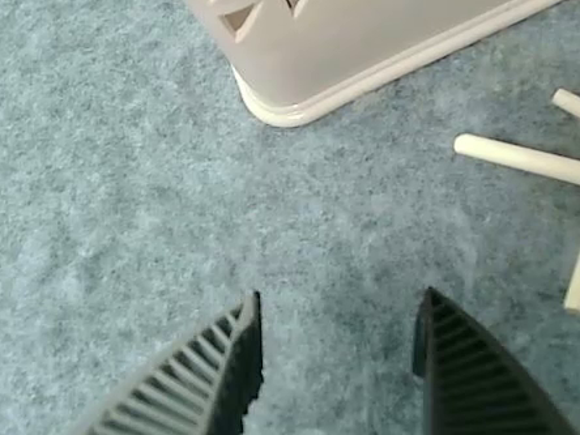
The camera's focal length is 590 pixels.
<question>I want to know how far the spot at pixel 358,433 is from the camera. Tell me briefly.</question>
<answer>The spot at pixel 358,433 sits about 15 centimetres away.</answer>
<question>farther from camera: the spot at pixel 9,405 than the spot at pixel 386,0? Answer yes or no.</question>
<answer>Yes.</answer>
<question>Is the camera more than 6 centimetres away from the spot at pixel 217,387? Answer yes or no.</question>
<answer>Yes.</answer>
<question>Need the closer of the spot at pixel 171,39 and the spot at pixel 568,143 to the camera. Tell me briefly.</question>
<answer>The spot at pixel 568,143 is the nearer one.</answer>
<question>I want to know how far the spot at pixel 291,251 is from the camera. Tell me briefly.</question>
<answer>Roughly 17 centimetres from the viewpoint.</answer>
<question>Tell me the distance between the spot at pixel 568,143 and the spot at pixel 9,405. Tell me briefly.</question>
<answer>17 centimetres</answer>
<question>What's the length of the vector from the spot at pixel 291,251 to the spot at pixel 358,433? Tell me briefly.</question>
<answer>About 5 centimetres, straight-line.</answer>
